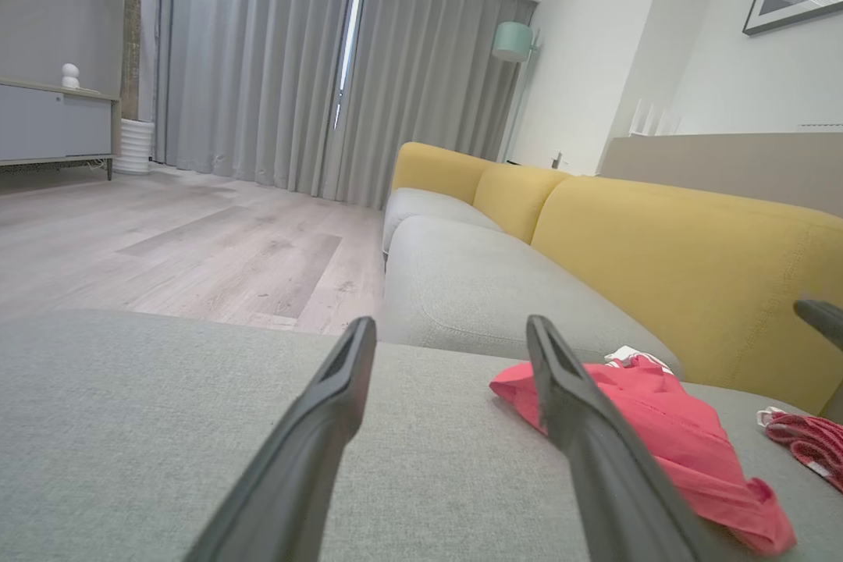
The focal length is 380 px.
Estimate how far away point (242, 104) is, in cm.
311.7
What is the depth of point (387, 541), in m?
0.21
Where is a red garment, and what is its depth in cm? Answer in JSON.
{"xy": [675, 422], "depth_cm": 27.5}
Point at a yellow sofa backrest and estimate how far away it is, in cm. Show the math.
Location: (702, 260)
Edge pixels: (684, 369), (728, 195)
Size in the image = sqrt((728 - 684)^2 + (369 - 195)^2) = 179 px
True size ≈ 40.2 cm
Depth = focal length * true size / size in the image = 380 * 40.2 / 179 = 85.3 cm
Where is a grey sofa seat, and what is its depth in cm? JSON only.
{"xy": [470, 279], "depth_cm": 81.0}
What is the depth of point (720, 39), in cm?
157.3
